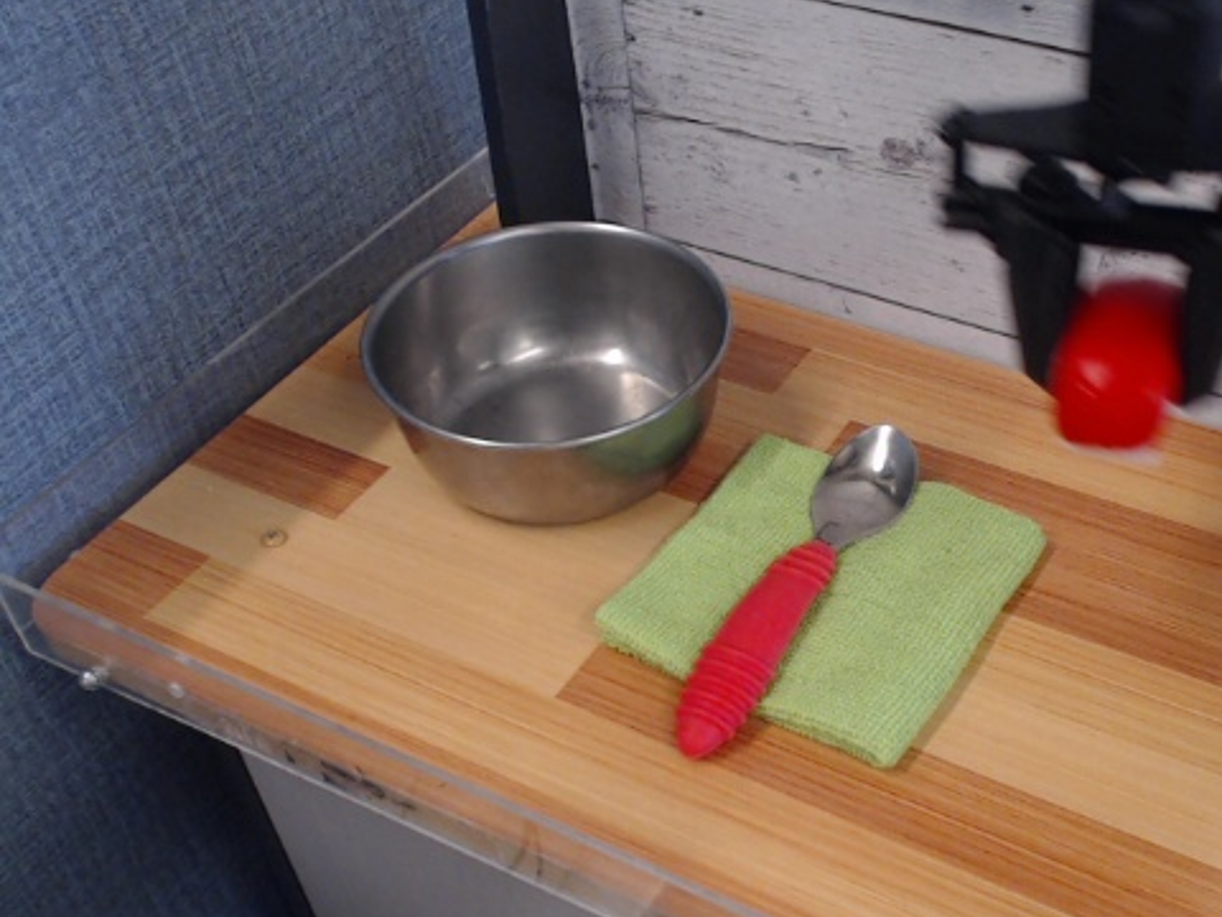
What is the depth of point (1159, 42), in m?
0.34
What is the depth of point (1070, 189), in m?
0.39
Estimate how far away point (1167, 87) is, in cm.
35.1
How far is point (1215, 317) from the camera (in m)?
0.38
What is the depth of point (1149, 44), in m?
0.35
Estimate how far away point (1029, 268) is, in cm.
39.0
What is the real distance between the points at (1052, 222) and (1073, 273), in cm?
3.2
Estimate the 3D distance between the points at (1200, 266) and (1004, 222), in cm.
5.0
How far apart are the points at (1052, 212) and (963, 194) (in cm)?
2.5
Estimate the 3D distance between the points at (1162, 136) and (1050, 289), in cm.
4.9
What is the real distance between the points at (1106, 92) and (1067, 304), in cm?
6.7
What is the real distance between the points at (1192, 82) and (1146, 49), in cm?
1.3
